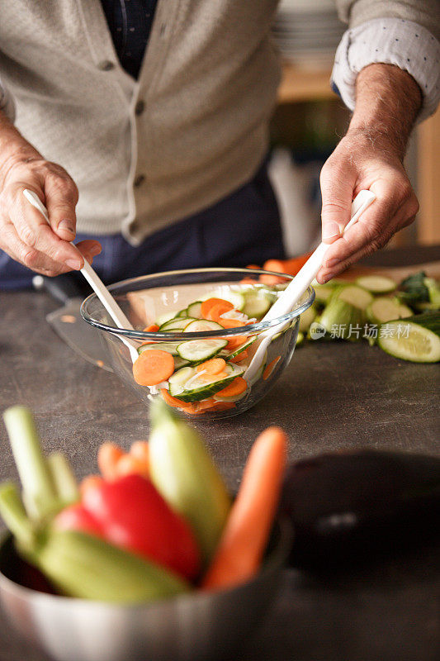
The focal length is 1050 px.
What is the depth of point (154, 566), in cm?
66.9
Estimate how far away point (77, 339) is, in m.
1.298
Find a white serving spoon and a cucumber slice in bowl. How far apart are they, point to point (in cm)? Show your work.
White serving spoon: at (300, 287), depth ≈ 104.4 cm
Cucumber slice in bowl: at (201, 382), depth ≈ 98.0 cm
Gap across the image ≈ 13.5 cm
Depth gap = 104.4 - 98.0 = 6.4 cm
Distance = sqrt(gap across the image^2 + depth gap^2) = sqrt(13.5^2 + 6.4^2) = 14.9 cm
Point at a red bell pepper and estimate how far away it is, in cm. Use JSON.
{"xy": [136, 523], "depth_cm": 68.1}
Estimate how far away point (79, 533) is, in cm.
66.3
